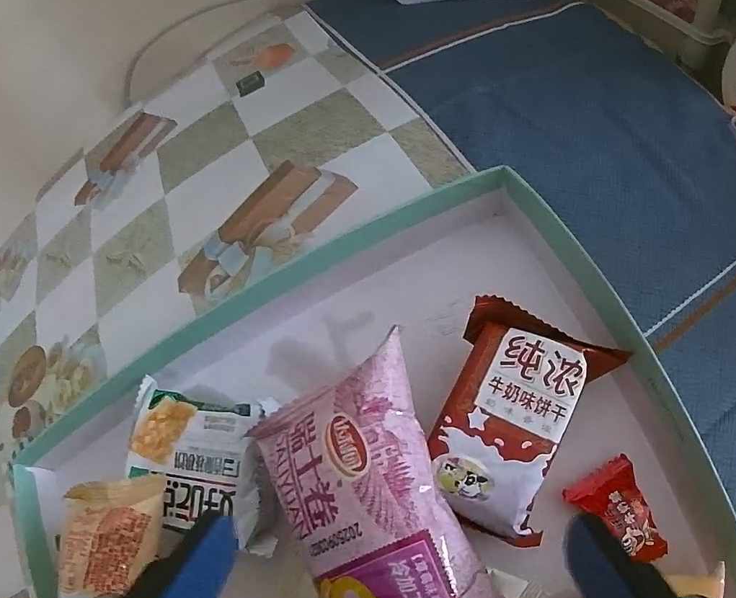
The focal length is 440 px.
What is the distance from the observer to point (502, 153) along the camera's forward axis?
8.41 inches

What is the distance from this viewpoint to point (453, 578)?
0.090 meters

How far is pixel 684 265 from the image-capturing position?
167mm

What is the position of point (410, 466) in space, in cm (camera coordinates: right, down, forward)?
(1.1, 4.2, 10.6)

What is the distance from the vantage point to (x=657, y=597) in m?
0.053

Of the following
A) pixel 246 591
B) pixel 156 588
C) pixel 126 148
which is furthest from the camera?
pixel 126 148

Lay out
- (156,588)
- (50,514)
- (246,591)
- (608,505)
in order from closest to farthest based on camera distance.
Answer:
(156,588), (608,505), (246,591), (50,514)

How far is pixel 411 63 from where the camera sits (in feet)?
0.871

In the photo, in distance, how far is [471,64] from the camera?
0.253m

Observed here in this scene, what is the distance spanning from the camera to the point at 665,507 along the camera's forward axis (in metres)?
0.124

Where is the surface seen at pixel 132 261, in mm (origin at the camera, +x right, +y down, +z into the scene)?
(-144, -29, 247)

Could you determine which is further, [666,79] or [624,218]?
[666,79]

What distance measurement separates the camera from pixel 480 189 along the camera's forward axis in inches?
7.00

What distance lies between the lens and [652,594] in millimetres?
54

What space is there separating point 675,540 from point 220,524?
0.158 metres

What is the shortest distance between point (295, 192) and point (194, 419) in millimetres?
129

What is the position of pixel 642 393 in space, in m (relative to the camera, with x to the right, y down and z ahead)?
(0.100, 0.030, 0.137)

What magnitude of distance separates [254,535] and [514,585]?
96 mm

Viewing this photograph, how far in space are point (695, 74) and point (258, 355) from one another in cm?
35.1

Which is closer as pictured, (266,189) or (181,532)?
(181,532)

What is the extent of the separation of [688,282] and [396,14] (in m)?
0.287

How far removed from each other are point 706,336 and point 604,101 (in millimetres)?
151
